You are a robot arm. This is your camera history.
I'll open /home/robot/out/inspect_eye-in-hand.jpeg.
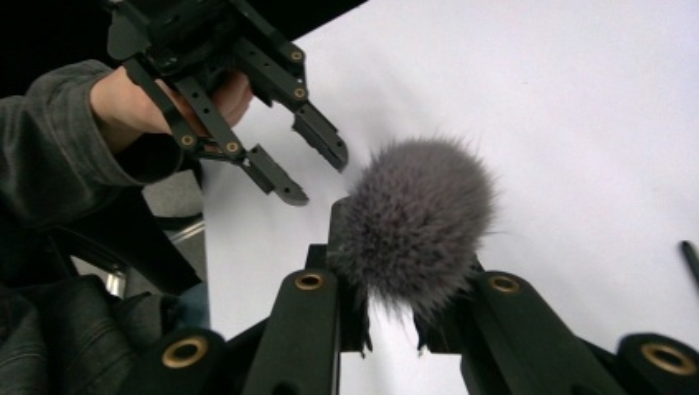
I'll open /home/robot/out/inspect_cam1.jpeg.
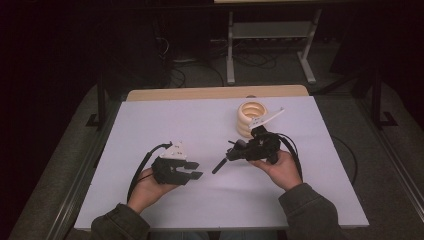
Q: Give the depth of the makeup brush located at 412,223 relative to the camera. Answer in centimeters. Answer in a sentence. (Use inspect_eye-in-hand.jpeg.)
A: The distance from the camera to the makeup brush located at 412,223 comes out to 7.2 centimeters.
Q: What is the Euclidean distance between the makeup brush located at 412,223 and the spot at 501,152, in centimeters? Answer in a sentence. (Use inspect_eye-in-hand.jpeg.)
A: The distance separating the makeup brush located at 412,223 and the spot at 501,152 is roughly 21.8 centimeters.
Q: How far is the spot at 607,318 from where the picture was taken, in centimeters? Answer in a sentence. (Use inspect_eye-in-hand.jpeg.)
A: The estimated depth of the spot at 607,318 from the camera is 17.9 centimeters.
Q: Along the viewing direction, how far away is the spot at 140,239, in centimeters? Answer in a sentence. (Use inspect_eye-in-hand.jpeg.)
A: The estimated depth of the spot at 140,239 from the camera is 47.5 centimeters.
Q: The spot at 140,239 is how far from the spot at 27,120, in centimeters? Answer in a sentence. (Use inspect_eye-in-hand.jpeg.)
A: The spot at 27,120 and the spot at 140,239 are 22.7 centimeters apart.
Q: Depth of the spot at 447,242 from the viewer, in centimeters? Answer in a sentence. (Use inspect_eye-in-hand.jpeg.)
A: The spot at 447,242 is at a depth of 7.1 centimeters.
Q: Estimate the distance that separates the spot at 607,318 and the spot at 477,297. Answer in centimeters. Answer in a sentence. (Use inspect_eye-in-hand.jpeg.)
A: distance from the spot at 607,318 to the spot at 477,297 is roughly 15.6 centimeters
